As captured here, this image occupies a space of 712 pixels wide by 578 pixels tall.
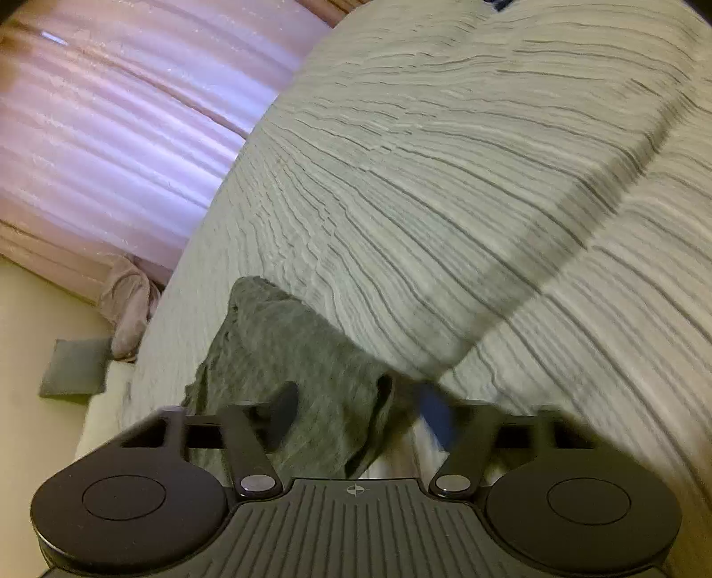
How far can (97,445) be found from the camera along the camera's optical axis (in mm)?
1007

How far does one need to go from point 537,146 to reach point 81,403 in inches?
75.38

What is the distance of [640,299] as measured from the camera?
0.08m

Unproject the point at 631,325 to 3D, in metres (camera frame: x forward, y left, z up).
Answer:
(0.081, -0.089, -0.005)

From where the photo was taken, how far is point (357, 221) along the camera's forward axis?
0.26 metres

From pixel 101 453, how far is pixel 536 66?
289 millimetres

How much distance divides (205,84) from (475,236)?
1.83 meters

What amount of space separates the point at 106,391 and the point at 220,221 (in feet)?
3.63

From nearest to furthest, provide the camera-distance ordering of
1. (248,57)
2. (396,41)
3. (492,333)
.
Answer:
(492,333) → (396,41) → (248,57)

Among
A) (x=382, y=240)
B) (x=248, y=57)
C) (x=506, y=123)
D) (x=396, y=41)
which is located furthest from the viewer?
(x=248, y=57)

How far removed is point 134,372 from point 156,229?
85.1cm

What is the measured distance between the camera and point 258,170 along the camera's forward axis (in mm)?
723

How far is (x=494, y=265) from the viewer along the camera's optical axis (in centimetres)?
14.1

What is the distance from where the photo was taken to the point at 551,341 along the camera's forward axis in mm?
105

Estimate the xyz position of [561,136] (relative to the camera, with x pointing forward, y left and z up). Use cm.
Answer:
(13.0, -10.5, 8.9)

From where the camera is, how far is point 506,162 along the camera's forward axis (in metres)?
0.16

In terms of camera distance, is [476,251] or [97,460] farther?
[476,251]

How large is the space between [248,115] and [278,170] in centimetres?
129.0

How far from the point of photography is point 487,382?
123 millimetres

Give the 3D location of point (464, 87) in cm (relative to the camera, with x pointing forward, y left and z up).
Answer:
(22.3, -9.0, 18.6)

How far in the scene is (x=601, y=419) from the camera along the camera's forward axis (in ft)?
0.26

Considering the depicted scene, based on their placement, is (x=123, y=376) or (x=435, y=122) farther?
(x=123, y=376)
